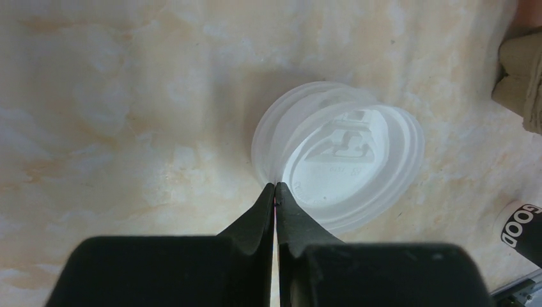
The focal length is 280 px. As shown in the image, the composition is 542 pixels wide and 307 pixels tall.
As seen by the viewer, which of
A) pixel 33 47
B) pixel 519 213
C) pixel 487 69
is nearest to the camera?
pixel 33 47

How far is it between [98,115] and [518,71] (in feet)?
1.087

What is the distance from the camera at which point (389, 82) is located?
0.220 metres

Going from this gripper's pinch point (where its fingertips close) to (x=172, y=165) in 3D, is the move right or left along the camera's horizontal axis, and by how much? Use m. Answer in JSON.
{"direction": "left", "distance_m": 0.065}

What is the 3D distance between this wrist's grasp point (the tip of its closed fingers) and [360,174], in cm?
5.9

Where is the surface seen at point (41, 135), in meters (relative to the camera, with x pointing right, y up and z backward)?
(-0.119, 0.009, -0.139)

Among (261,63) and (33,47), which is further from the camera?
(261,63)

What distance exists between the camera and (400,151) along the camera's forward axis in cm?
16.8

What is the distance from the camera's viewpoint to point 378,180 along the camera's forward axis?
0.582 feet

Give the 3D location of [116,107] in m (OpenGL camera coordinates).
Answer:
(-0.087, 0.025, -0.149)

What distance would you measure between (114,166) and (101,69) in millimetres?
54

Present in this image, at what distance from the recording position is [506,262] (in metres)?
0.474

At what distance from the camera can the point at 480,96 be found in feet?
0.903

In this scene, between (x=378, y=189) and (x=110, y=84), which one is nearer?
(x=110, y=84)

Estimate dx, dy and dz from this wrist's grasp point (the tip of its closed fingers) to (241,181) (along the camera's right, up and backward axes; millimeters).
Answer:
(-24, -1, -49)

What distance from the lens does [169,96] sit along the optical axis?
15.7cm

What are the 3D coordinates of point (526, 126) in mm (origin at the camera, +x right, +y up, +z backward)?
(229, 24, -249)

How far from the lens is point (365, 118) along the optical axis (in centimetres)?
15.2

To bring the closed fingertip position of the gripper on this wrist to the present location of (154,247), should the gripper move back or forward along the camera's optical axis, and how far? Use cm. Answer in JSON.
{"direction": "back", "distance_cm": 11.6}

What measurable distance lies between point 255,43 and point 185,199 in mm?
111

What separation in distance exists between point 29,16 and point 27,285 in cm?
15.1

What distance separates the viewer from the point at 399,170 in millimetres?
172

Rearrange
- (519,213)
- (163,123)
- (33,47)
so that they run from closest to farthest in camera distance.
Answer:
(33,47), (163,123), (519,213)

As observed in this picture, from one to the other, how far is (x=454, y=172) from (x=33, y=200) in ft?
1.208

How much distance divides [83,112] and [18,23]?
1.73 inches

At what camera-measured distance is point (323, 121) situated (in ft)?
0.458

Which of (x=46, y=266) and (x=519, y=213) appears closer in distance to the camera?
(x=46, y=266)
